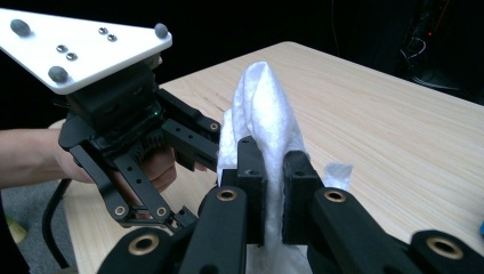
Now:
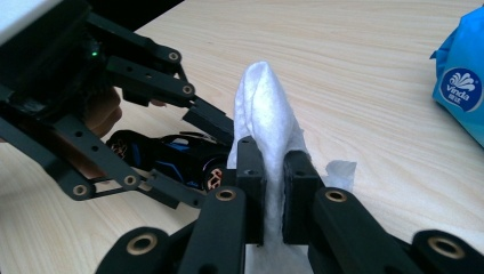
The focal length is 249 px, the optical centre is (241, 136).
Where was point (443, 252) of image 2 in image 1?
on the gripper
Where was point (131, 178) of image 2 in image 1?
moved
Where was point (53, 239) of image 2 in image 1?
hidden
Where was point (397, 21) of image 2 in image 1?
[447, 140]
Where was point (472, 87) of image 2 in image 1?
out of view
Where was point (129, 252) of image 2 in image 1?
on the gripper
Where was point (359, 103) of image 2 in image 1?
[410, 212]
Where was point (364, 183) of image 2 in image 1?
out of view
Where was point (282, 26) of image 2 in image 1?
[342, 111]
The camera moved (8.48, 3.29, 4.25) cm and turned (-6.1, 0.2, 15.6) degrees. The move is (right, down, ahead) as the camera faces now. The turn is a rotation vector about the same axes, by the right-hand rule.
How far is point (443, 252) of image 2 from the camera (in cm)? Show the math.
Same point in image 1: it moves with the camera, so can't triangulate
Depth ≈ 5.0 cm
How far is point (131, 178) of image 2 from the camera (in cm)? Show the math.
Same point in image 1: it moved, so can't triangulate
Depth ≈ 12.9 cm
